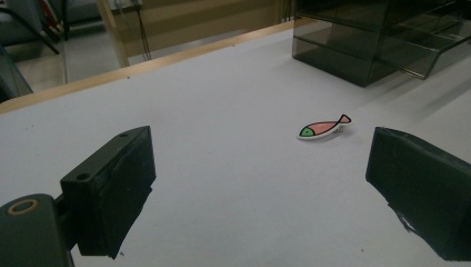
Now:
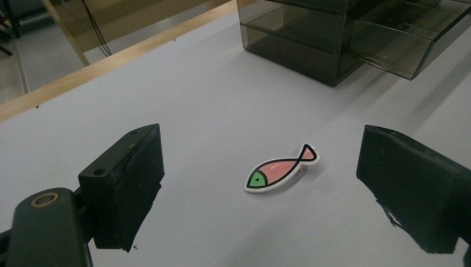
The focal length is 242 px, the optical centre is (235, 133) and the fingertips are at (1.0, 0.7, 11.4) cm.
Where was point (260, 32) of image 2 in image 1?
[308, 44]
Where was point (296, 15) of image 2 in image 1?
[342, 32]
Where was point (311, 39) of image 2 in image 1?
[351, 50]
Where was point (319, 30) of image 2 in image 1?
[358, 43]
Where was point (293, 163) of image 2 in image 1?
[334, 124]
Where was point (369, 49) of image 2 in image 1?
[396, 59]
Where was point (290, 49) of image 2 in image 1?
[332, 58]
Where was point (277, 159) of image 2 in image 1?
[321, 121]
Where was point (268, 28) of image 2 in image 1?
[316, 41]
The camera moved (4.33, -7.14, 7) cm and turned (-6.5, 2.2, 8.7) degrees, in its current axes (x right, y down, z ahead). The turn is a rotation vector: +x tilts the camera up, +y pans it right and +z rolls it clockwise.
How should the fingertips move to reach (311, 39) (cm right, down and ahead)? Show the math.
In image 1: (351, 50)
Lens distortion: small
Without the rotation = (351, 50) rotated by (6.5, -2.2, -8.7) degrees = (329, 3)
Parallax in y = 3 - 39 = -36 px
Pixels from centre = 3 - 133 = -130 px
Depth = (focal length * move down - pixels from centre * move ahead) / parallax = (242 * (-7.14) - (-130) * 7) / (-36) = (-1727.88 - (-910)) / (-36) = -817.88 / (-36) = 22.7 cm
Right of the camera = (x - centre x) * depth / focal length = (311 - 235) * 22.7 / 242 = 7.1 cm
Down from the camera = (y - centre y) * depth / focal length = (39 - 133) * 22.7 / 242 = -8.8 cm
From the fingertips = (right, down, depth) - fingertips = (7.1, -8.8, 22.7) - (1.0, 0.7, 11.4) = (6.1, -9.5, 11.3) cm
Would closing now pinch that exact spot? no
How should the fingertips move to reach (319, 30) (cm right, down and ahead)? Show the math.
In image 1: (358, 43)
Lens distortion: small
Without the rotation = (358, 43) rotated by (6.5, -2.2, -8.7) degrees = (335, -6)
Parallax in y = -6 - 30 = -36 px
Pixels from centre = -6 - 133 = -139 px
Depth = (focal length * move down - pixels from centre * move ahead) / parallax = (242 * (-7.14) - (-139) * 7) / (-36) = (-1727.88 - (-973)) / (-36) = -754.88 / (-36) = 21.0 cm
Right of the camera = (x - centre x) * depth / focal length = (319 - 235) * 21.0 / 242 = 7.3 cm
Down from the camera = (y - centre y) * depth / focal length = (30 - 133) * 21.0 / 242 = -8.9 cm
From the fingertips = (right, down, depth) - fingertips = (7.3, -8.9, 21.0) - (1.0, 0.7, 11.4) = (6.3, -9.6, 9.6) cm
Would closing now pinch that exact spot? no
